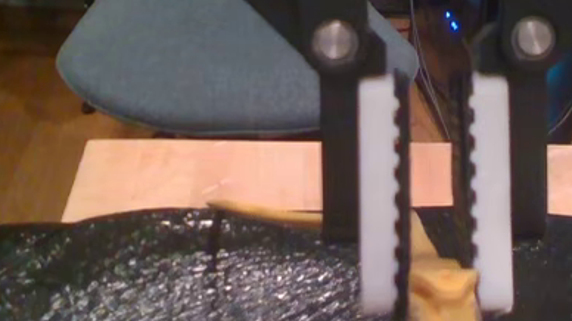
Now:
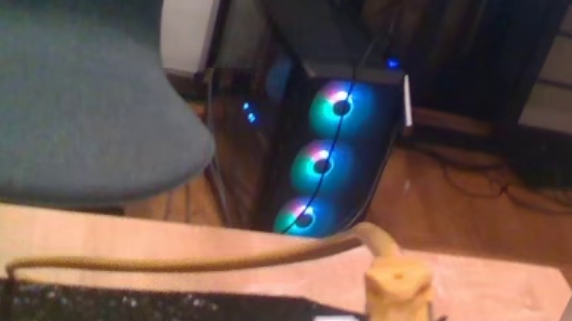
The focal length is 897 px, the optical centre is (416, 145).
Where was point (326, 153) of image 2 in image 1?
hidden
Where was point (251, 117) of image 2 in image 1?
[453, 25]
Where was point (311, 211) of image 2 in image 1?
hidden
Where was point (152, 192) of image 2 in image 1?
hidden
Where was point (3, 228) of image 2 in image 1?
[232, 163]
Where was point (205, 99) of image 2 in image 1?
[409, 13]
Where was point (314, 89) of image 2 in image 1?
out of view
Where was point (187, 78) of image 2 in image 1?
out of view
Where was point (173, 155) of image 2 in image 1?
hidden
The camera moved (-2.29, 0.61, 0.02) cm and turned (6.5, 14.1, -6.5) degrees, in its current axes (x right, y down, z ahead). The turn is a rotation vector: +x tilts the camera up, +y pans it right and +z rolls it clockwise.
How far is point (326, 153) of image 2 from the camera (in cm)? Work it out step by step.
In image 1: hidden, so can't triangulate
Estimated depth ≈ 169.4 cm
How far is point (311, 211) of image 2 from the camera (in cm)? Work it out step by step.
In image 1: hidden, so can't triangulate
Estimated depth ≈ 175.9 cm
